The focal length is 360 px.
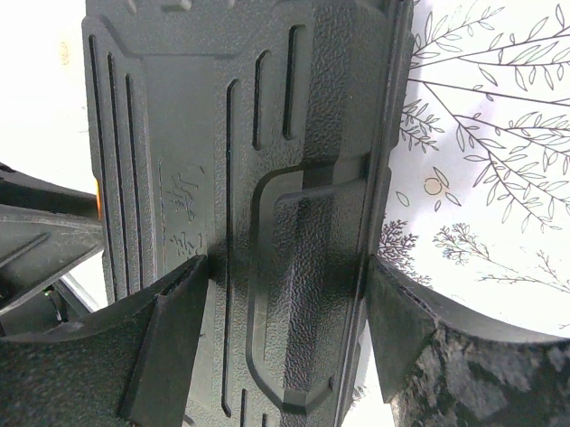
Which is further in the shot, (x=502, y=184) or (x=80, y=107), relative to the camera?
(x=80, y=107)

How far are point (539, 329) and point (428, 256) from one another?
49 mm

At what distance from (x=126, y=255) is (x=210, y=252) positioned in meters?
0.069

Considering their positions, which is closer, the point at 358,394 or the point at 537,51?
the point at 537,51

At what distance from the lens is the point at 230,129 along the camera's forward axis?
119 mm

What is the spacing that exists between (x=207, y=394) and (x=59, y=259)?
117 millimetres

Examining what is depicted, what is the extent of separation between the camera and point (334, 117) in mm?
101

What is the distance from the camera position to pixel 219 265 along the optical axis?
5.49 inches

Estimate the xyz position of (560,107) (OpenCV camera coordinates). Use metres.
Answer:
(0.092, -0.035, 0.117)

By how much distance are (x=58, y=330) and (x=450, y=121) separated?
14.2 cm

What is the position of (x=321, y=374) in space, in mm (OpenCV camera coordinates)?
(14, 62, 135)

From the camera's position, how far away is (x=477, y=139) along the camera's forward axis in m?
0.133

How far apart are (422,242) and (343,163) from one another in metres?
0.069

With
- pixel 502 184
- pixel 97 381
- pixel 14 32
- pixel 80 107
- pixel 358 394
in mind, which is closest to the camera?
pixel 97 381

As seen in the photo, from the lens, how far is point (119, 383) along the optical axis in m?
0.069

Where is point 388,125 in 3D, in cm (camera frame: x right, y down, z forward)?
(3.6, -3.0, 12.2)

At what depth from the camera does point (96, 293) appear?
14.63 inches

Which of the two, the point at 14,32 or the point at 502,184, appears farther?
the point at 14,32

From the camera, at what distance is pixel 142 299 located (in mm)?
95

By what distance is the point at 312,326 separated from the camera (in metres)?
0.122

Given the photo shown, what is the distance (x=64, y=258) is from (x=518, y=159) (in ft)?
0.757

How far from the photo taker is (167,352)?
0.095 meters

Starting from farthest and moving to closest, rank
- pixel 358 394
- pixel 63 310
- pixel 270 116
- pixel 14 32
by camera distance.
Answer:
pixel 63 310
pixel 14 32
pixel 358 394
pixel 270 116
